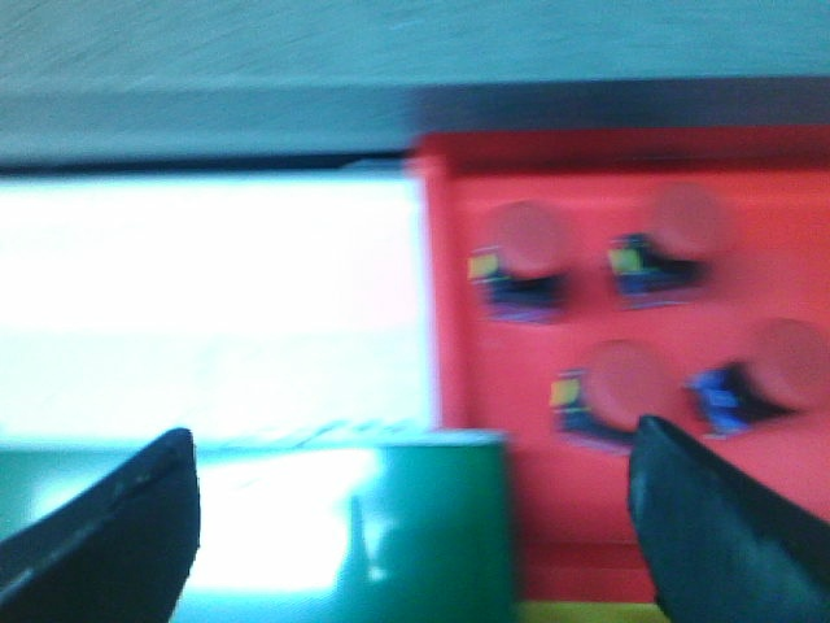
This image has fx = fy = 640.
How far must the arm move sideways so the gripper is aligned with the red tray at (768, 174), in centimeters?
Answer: 20.4 cm to the right.
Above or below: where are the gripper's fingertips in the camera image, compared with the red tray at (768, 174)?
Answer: Below.
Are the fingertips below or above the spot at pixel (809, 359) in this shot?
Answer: Below.
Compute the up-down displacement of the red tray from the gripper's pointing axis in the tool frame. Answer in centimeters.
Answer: 0.5 cm up.
